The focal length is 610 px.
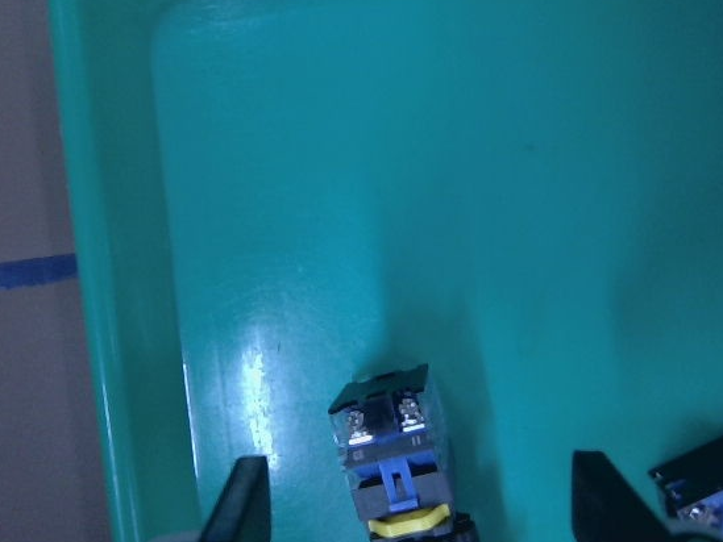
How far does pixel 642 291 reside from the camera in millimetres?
192

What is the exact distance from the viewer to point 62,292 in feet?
0.750

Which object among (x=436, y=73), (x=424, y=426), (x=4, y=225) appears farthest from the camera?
(x=4, y=225)

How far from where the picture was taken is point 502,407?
0.664 feet

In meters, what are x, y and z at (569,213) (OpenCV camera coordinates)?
(0.067, -0.018, 0.194)

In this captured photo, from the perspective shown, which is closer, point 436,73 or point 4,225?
point 436,73

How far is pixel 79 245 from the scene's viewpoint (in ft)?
0.637

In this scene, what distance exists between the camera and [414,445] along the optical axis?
0.175 metres

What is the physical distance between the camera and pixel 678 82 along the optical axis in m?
0.185

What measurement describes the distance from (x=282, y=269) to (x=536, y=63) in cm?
10.8

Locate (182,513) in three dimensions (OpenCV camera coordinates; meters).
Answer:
(-0.062, 0.084, 0.215)

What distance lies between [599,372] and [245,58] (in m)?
0.157

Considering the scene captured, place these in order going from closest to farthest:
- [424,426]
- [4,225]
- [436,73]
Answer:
[424,426]
[436,73]
[4,225]

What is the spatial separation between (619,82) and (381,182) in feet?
0.268

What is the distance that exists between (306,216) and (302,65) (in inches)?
2.00

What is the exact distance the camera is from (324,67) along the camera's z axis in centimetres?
20.2

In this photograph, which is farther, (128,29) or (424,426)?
(128,29)

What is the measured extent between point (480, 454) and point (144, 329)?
4.72 inches

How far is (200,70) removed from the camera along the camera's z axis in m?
0.209

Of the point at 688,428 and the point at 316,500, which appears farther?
the point at 316,500

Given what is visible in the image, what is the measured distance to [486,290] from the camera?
7.87 inches

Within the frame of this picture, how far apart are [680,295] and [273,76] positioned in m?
0.151

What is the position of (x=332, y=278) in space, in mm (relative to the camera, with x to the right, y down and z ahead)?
(-10, 2, 208)
